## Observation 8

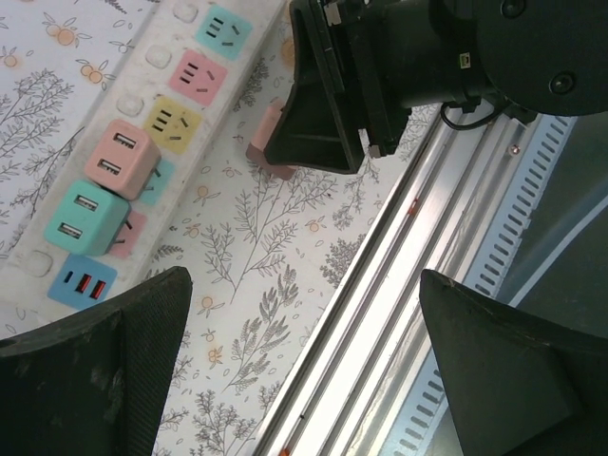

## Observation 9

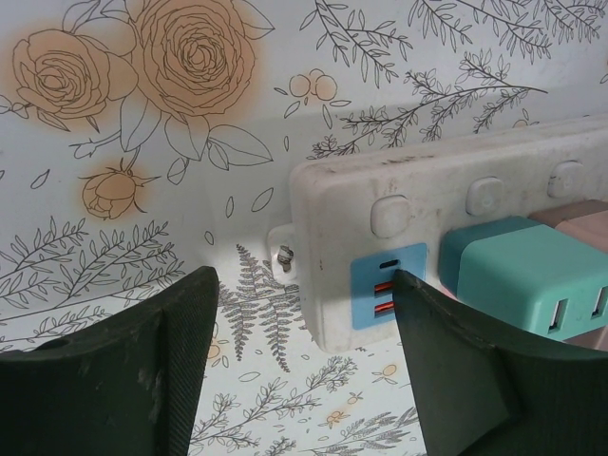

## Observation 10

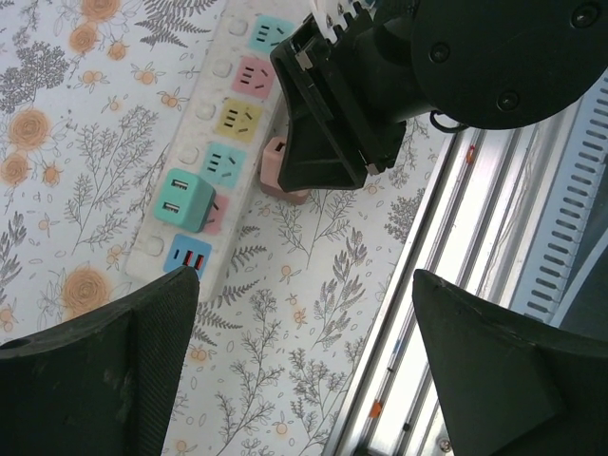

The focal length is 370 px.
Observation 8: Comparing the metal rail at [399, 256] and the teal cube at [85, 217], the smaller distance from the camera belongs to the teal cube.
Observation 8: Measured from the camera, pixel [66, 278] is 24.9 cm away.
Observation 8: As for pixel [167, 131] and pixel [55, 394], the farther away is pixel [167, 131].
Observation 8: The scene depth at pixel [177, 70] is 27.3 cm.
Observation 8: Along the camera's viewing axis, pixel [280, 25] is 32.4 cm out.
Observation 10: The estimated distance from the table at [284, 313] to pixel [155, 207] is 14.3 cm.
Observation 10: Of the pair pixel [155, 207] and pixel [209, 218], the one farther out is pixel [209, 218].
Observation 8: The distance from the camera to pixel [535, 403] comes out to 7.4 cm.
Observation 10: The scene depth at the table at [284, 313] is 33.2 cm.
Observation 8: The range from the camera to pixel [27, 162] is 27.5 cm.
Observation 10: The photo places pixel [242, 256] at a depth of 33.9 cm.
